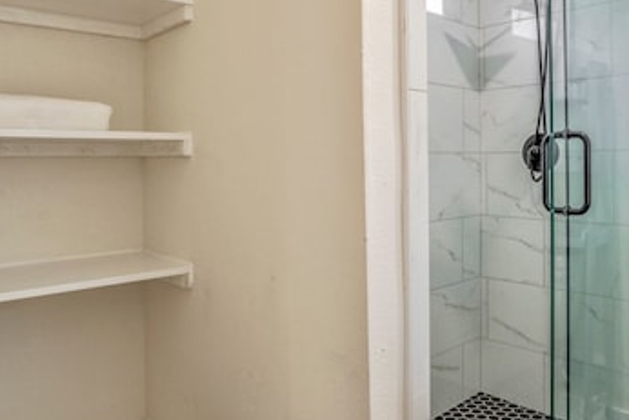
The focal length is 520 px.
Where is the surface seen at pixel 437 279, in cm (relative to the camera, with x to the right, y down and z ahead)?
(57, 31, 239)

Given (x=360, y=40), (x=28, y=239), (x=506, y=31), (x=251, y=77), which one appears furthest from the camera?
(x=506, y=31)

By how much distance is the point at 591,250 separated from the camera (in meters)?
1.54

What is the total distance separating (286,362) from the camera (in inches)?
42.2

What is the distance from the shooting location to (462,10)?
2364 mm

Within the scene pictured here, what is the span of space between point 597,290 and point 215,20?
138 centimetres

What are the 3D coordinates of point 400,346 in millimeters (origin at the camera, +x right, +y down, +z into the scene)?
(149, 225, 895)

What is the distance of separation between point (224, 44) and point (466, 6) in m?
1.62

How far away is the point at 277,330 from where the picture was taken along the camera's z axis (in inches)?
42.9

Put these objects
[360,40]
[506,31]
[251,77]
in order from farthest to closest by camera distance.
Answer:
[506,31] → [251,77] → [360,40]

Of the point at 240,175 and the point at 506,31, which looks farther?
the point at 506,31

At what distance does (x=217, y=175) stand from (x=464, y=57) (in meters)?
1.63

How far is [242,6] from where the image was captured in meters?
1.12

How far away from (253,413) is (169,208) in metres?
0.59

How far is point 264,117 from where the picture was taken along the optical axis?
3.54 feet

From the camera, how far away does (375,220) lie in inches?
33.4

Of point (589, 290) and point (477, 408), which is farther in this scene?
point (477, 408)

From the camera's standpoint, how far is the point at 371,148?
0.83 m

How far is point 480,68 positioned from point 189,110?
1660 millimetres

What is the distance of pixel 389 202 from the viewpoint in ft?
2.81

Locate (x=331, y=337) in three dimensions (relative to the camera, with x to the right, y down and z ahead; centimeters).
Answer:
(4, 22, 95)

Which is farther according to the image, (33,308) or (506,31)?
(506,31)

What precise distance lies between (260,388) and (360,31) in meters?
0.75
